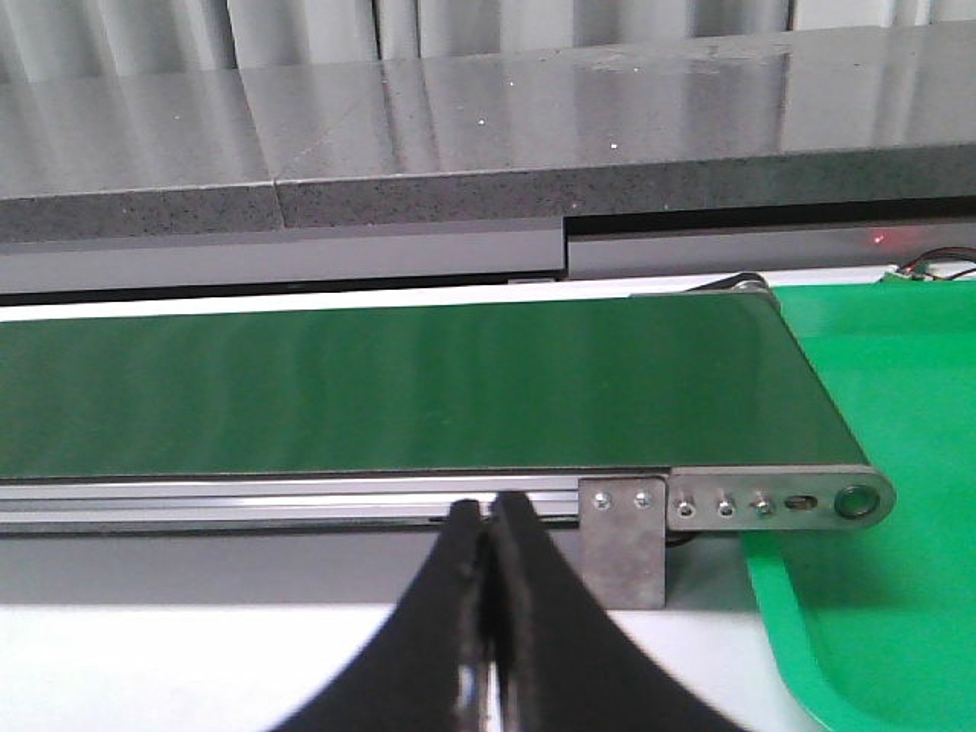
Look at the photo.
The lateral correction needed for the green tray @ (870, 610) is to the right.
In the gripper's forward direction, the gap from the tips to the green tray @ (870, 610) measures 15.3 centimeters.
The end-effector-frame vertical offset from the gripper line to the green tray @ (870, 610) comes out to 13.6 centimeters down.
